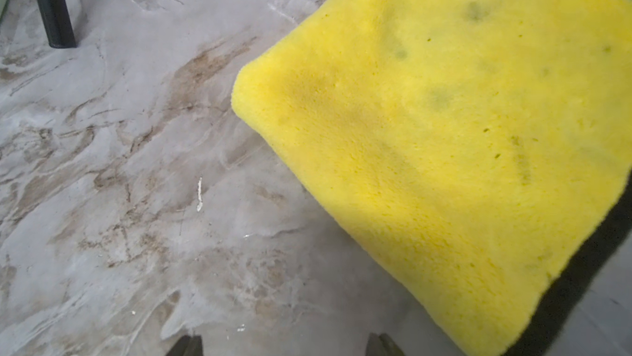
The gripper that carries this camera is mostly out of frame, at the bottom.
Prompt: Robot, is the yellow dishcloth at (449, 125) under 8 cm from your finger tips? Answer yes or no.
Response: No

